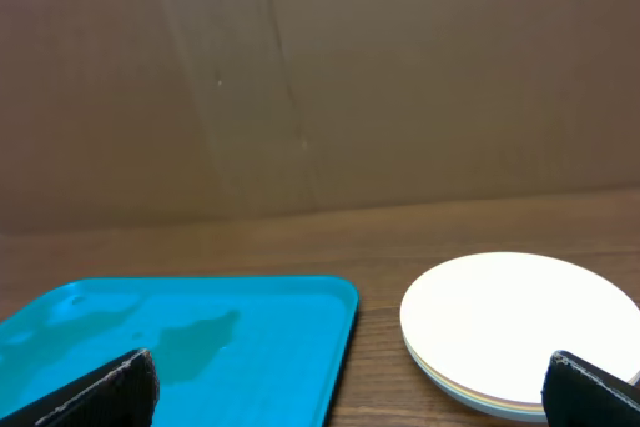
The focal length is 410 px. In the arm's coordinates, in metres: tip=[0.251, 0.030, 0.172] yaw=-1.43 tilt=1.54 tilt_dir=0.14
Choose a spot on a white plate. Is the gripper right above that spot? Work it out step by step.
White plate: pixel (499, 307)
Where the gripper would land: below the image
Offset right in the image ≈ 0.110 m
Offset up in the image ≈ 0.223 m
Image right, in the arm's axes = (cos(yaw), sin(yaw)) = (cos(-1.43), sin(-1.43)) = (0.140, -0.990)
Image up, in the arm's axes = (-sin(yaw), cos(yaw)) = (0.990, 0.140)
Move = offset right × image right + offset up × image up = 0.110 × (0.140, -0.990) + 0.223 × (0.990, 0.140) = (0.236, -0.078) m
Target = tip + move = (0.251, 0.030) + (0.236, -0.078) = (0.487, -0.048) m
Length of the move = √(0.236² + (-0.078)²) = 0.249 m
Lined up (within 0.02 m)? 0.249 ≥ 0.02, so no
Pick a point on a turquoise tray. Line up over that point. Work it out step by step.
Turquoise tray: pixel (245, 336)
Where the gripper would land: below the image
Offset right in the image ≈ -0.131 m
Offset up in the image ≈ 0.236 m
Image right, in the arm's axes = (cos(yaw), sin(yaw)) = (cos(-1.43), sin(-1.43)) = (0.140, -0.990)
Image up, in the arm's axes = (-sin(yaw), cos(yaw)) = (0.990, 0.140)
Move = offset right × image right + offset up × image up = -0.131 × (0.140, -0.990) + 0.236 × (0.990, 0.140) = (0.215, 0.163) m
Target = tip + move = (0.251, 0.030) + (0.215, 0.163) = (0.466, 0.193) m
Length of the move = √(0.215² + 0.163²) = 0.270 m
Already lined up (within 0.02 m)? 0.270 ≥ 0.02, so no
